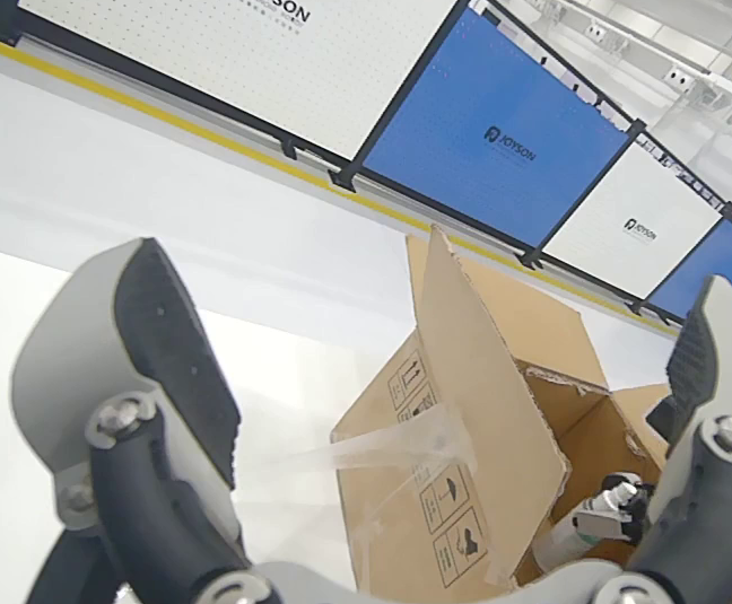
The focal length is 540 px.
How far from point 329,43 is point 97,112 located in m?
0.97

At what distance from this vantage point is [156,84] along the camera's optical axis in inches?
88.57

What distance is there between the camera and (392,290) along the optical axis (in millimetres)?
2262

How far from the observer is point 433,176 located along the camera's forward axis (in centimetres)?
291.1

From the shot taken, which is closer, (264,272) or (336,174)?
(264,272)

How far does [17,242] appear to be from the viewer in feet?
4.53

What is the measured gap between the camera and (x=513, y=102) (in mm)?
2703

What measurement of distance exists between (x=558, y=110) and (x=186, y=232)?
2.09 m

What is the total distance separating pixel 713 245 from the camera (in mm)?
3872

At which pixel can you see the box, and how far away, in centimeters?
(446, 472), 40.4 centimeters

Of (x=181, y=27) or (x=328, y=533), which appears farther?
(x=181, y=27)

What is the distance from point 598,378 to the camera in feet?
2.11

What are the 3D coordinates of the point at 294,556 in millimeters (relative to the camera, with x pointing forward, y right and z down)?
(464, -57, 207)

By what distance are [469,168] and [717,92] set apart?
24.694 feet

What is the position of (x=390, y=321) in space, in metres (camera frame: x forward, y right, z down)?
(2.079, 0.098, 0.071)

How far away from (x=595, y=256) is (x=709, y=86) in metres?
6.56

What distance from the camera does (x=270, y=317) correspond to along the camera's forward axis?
5.598ft

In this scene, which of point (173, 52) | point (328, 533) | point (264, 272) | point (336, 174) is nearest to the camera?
point (328, 533)
